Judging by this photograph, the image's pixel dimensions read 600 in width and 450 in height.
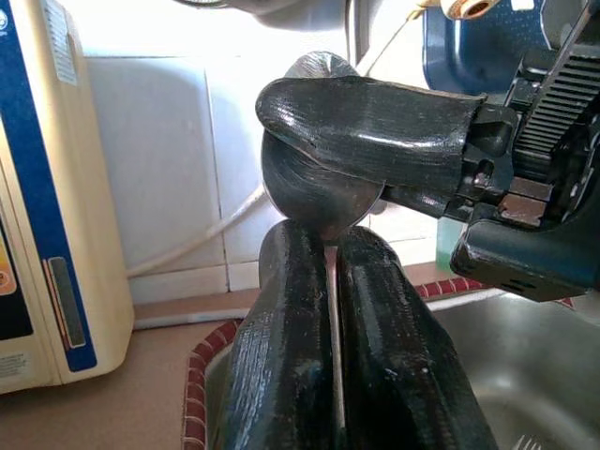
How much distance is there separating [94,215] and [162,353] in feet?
0.485

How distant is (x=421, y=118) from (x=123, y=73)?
0.397 metres

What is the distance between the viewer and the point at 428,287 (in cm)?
46.8

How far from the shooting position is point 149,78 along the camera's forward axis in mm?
406

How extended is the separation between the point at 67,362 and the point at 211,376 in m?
0.116

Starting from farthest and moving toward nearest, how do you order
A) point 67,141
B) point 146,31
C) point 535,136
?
1. point 146,31
2. point 67,141
3. point 535,136

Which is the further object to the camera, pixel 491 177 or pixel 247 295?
pixel 247 295

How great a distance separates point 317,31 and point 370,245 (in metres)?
0.422

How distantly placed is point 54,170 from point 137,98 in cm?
18.9

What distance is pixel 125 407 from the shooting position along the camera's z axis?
0.287 metres

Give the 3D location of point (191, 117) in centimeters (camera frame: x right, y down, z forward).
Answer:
(-12.1, -12.1, 42.4)

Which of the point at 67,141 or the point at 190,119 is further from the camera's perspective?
the point at 190,119

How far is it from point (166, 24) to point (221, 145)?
0.138 metres

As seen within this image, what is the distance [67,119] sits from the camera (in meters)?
0.252

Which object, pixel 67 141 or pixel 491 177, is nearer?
pixel 491 177

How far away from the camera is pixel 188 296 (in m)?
0.460

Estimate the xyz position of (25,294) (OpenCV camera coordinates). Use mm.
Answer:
(-184, 47, 255)

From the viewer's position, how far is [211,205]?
0.446 meters

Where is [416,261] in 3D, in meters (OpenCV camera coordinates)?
(0.168, 0.052, 0.539)

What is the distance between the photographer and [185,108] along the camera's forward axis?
1.379ft

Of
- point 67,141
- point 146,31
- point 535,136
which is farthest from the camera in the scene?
point 146,31

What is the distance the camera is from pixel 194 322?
40.5 centimetres

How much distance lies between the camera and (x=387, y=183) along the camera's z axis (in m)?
0.101
